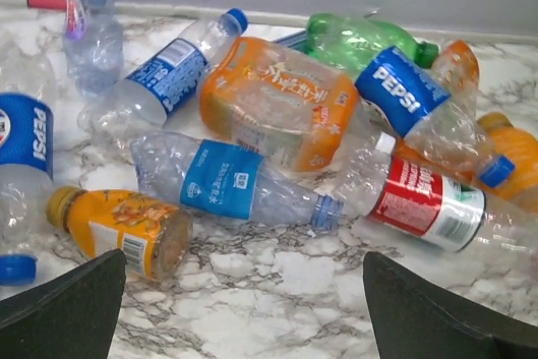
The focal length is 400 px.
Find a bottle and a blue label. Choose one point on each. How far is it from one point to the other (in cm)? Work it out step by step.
Bottle: at (12, 189), depth ≈ 33.0 cm
Blue label: at (219, 185), depth ≈ 35.0 cm
Difference across the image ≈ 17.1 cm
Depth difference = 35.0 - 33.0 = 2.0 cm
Distance = √(difference across the image² + depth difference²) = √(17.1² + 2.0²) = 17.2 cm
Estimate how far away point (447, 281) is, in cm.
37.9
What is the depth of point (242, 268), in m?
0.363
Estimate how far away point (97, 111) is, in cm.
37.2
